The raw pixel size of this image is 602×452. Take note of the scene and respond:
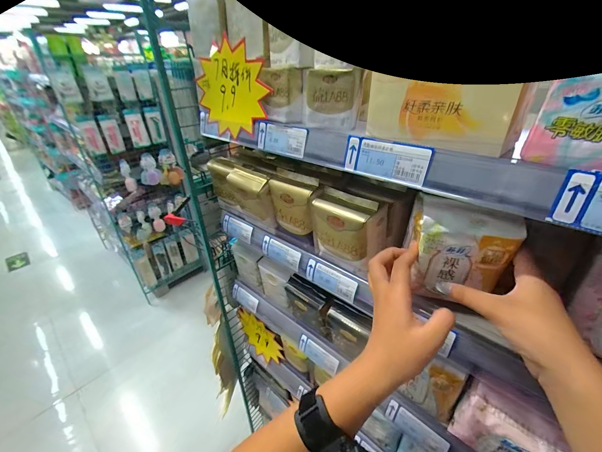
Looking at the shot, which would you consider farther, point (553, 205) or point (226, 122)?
point (226, 122)

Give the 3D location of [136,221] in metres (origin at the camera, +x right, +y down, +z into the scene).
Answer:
(-1.090, -0.029, 1.851)

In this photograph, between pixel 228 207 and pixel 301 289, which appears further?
pixel 228 207

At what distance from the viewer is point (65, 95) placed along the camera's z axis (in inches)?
56.28

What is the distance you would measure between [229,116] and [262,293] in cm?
38.5

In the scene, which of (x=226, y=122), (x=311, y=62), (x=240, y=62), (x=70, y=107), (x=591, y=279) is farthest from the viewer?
(x=70, y=107)

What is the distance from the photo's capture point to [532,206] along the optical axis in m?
0.222

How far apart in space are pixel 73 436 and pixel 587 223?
2.509 meters

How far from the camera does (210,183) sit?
0.590 m

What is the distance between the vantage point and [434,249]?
0.970ft

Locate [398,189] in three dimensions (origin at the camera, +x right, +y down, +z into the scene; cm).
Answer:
(14.2, -5.3, 40.7)

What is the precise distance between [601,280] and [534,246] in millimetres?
96

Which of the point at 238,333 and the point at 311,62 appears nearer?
the point at 311,62

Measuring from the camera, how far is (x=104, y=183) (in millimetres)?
1759

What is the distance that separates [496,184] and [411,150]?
7.9cm

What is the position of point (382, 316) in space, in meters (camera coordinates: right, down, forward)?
(0.083, 0.092, 0.284)

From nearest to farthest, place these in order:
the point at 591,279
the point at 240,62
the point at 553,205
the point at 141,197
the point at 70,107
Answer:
the point at 553,205
the point at 591,279
the point at 240,62
the point at 70,107
the point at 141,197

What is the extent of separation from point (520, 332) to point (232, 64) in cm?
46.9

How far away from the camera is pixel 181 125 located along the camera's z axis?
55.6 centimetres

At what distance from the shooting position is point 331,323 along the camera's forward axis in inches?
18.50

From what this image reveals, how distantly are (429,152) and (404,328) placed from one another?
167 mm

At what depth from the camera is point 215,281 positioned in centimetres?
70.0

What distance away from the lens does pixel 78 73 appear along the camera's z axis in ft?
4.621
